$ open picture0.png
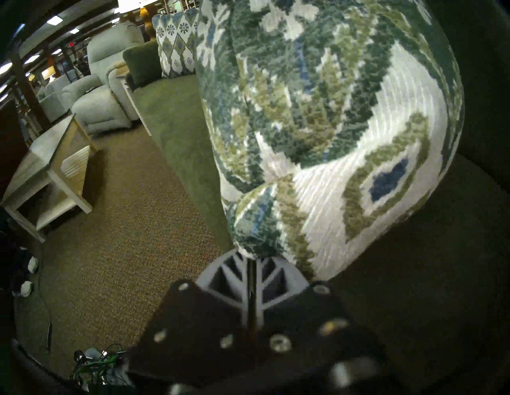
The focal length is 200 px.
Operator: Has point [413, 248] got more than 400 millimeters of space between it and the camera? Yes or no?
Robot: No
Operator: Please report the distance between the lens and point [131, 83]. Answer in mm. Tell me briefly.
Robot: 1175 millimeters, roughly.
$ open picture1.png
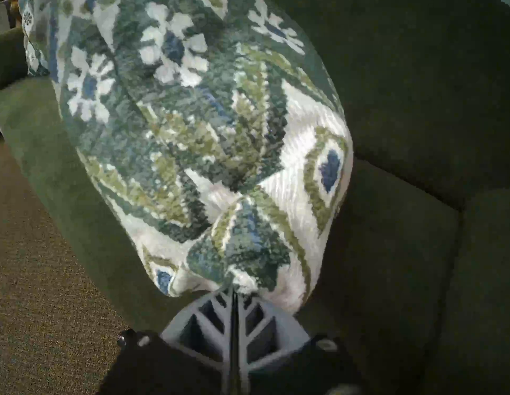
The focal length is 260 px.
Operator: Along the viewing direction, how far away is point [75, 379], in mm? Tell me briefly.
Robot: Around 636 millimeters.
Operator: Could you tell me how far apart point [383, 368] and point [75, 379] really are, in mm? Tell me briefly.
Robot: approx 883 millimeters
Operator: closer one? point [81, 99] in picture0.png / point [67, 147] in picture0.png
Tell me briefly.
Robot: Point [67, 147] in picture0.png is closest.
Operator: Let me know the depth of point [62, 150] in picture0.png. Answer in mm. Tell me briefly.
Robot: It's roughly 1196 millimeters from the lens.
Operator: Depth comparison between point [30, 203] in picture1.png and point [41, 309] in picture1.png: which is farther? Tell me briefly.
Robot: Point [30, 203] in picture1.png, I'd say.
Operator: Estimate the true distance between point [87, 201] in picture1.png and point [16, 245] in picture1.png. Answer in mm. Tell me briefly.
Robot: I'd say 940 millimeters.
